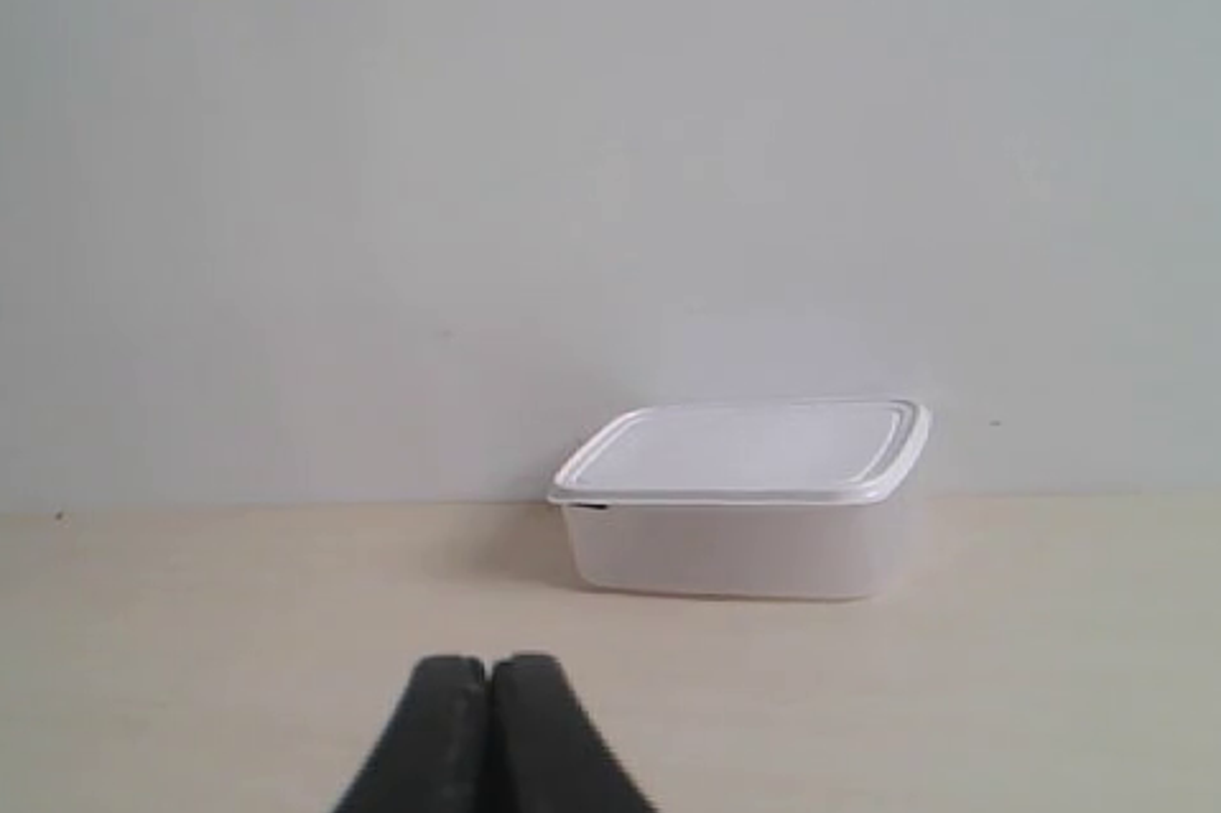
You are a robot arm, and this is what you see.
The estimate for the length of the container @ [697, 498] is 18.5 cm.
